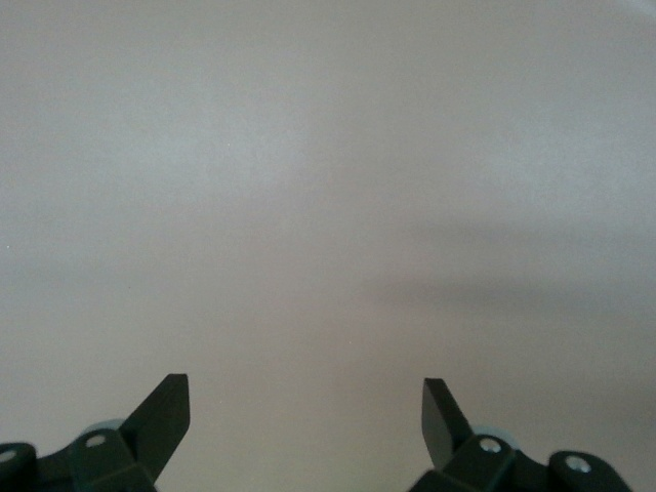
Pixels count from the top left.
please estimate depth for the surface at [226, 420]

around 648 mm

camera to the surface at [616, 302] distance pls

around 594 mm

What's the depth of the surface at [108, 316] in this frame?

around 629 mm

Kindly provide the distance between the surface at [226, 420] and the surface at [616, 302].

around 637 mm

